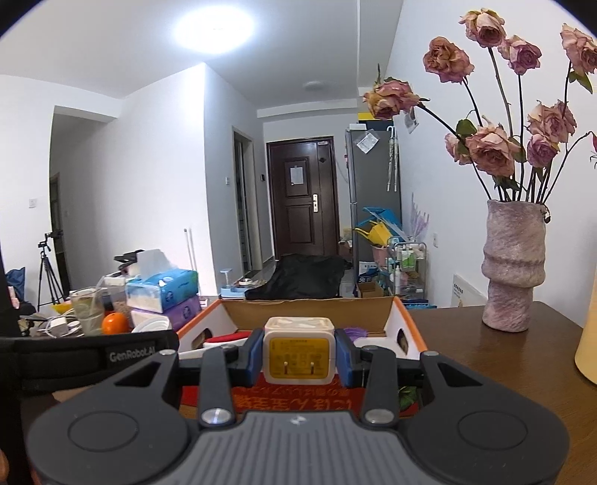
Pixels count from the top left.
depth of the dark door seen at (302, 198)
Give it in m. 4.69 metres
The flower vase seen at (513, 269) vs the charger seen at (297, 351): is the first one farther from the camera? yes
hey which is further back, pixel (121, 76) or pixel (307, 96) pixel (307, 96)
Please tell me the depth of pixel (97, 119) as seen from the camera. Give it in m. 2.45 metres
distance from camera to pixel (407, 132) in m? 2.16 metres
Which lies at a shorter distance from the camera: pixel (120, 147) or pixel (466, 341)? pixel (466, 341)
